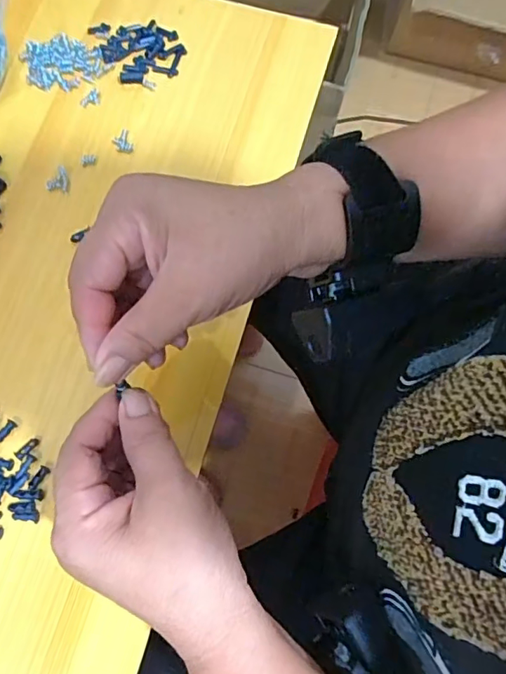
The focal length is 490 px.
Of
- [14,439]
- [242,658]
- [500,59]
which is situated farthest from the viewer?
[500,59]

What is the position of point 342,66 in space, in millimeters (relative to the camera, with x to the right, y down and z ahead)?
(161, -500, 1009)

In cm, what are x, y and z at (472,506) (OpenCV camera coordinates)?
(9.6, 7.7, 22.0)

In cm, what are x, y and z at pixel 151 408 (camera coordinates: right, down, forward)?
(-4.9, 3.5, 22.7)

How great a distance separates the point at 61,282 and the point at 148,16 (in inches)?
9.93

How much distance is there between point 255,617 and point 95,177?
326mm

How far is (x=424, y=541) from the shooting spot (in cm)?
22.7

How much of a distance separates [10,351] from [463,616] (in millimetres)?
301

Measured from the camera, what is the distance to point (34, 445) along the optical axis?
0.303 meters

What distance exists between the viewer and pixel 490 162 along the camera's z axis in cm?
24.1

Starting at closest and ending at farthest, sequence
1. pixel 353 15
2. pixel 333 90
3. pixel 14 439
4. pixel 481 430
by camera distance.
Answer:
pixel 481 430
pixel 14 439
pixel 333 90
pixel 353 15

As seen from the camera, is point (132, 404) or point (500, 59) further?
point (500, 59)

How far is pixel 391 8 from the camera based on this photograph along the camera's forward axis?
1.008m

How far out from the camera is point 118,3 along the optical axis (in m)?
0.437

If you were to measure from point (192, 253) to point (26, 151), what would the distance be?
249 millimetres

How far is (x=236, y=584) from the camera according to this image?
7.78 inches

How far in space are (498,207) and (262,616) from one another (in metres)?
0.218

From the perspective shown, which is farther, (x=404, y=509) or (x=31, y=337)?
(x=31, y=337)

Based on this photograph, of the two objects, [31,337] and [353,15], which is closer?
[31,337]

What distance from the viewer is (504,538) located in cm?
20.6

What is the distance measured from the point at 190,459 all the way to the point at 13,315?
0.159 metres

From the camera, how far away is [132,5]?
1.447 ft

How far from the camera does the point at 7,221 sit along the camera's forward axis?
0.359 meters
